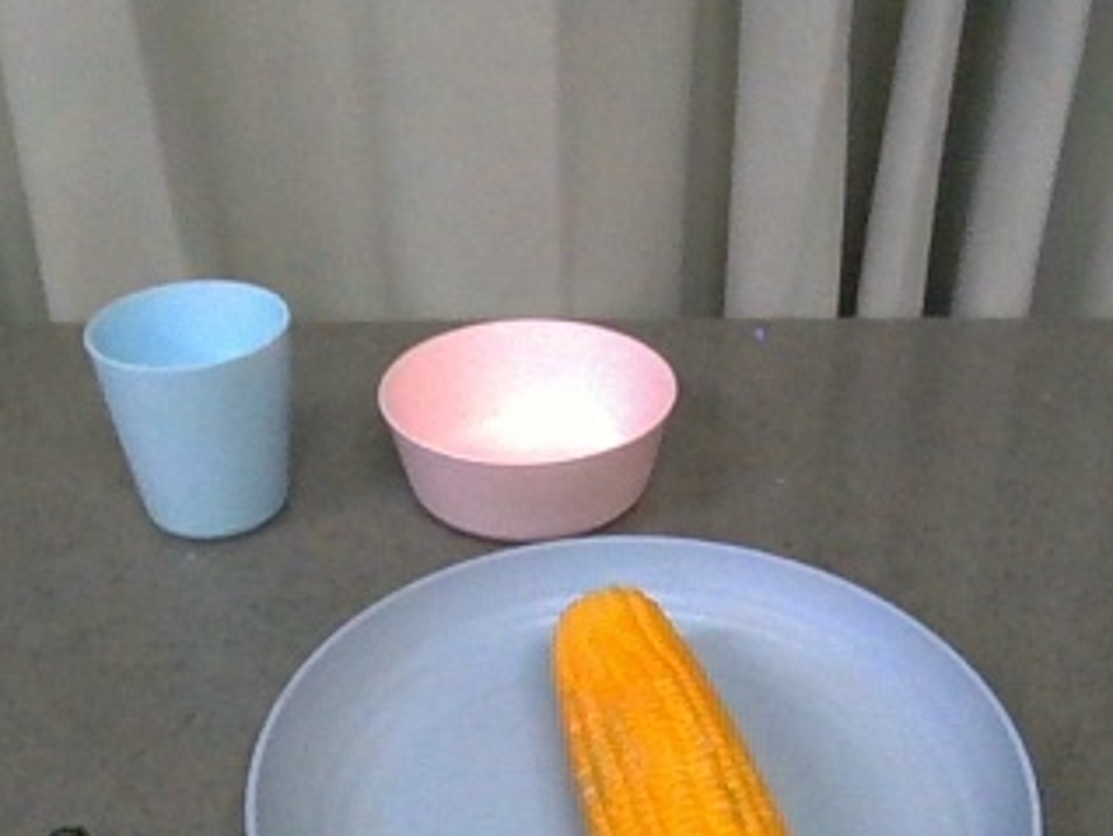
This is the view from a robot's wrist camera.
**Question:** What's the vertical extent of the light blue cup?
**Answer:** Approx. 3.2 inches.

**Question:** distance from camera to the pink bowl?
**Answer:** Approx. 23.5 inches.

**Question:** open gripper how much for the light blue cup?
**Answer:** Approx. 2.5 inches.

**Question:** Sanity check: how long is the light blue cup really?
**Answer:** Approx. 4.0 inches.

